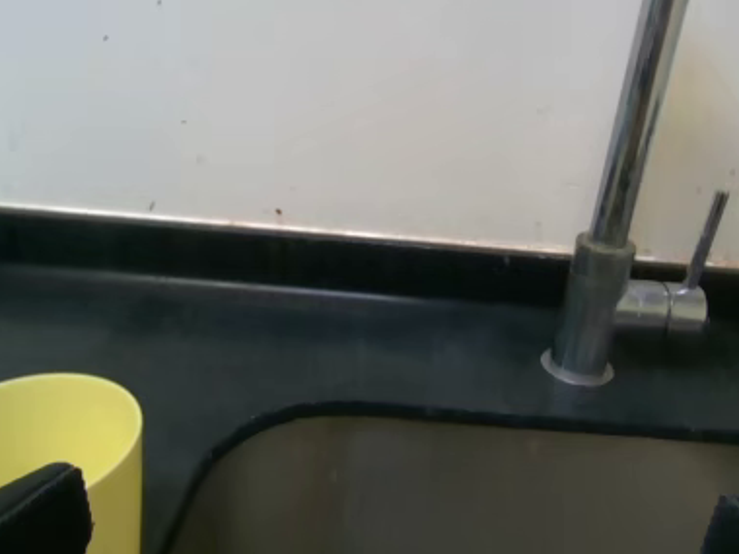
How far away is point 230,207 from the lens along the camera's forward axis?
484 mm

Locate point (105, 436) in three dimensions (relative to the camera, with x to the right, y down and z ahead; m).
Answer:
(-0.107, 0.065, 0.261)

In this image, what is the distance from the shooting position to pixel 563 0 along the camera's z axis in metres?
0.413

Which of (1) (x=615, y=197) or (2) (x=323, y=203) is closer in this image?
(1) (x=615, y=197)

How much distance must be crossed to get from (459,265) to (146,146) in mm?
244

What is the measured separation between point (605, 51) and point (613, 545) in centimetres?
32.4

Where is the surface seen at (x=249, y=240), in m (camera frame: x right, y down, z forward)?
(-0.088, -0.027, 0.479)

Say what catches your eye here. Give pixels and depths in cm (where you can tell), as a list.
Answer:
- tap (631,166): 35.2 cm
- yellow cup (22,469)

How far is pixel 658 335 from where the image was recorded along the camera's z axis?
16.01 inches

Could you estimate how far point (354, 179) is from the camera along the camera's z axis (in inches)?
18.49

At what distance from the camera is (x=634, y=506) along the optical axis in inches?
15.08

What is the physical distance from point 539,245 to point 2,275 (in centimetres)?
40.6

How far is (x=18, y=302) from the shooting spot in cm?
45.5

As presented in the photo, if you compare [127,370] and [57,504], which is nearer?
[57,504]

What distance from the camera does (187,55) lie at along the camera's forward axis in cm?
44.2

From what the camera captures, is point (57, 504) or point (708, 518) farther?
point (708, 518)

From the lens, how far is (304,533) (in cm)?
38.3

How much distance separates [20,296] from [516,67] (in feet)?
1.259
